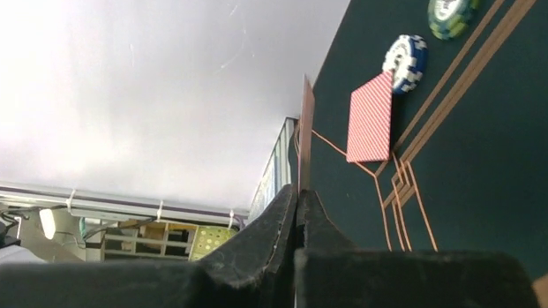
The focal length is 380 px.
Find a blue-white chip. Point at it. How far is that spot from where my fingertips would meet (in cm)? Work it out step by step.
Where the fingertips would meet: at (299, 193), depth ≈ 14.9 cm
Blue-white chip: at (405, 59), depth ≈ 24.9 cm
Forward = object depth − fingertip depth = 24.9 − 14.9 = 10.0 cm
Right of the fingertips ≈ 6.6 cm
Down from the fingertips ≈ -7.6 cm
Straight-line distance = √(forward² + right² + down²) = √(10.0² + 6.6² + (-7.6)²) = 14.2 cm
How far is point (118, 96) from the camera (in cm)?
54.9
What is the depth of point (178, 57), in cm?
50.5
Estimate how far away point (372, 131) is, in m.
0.288
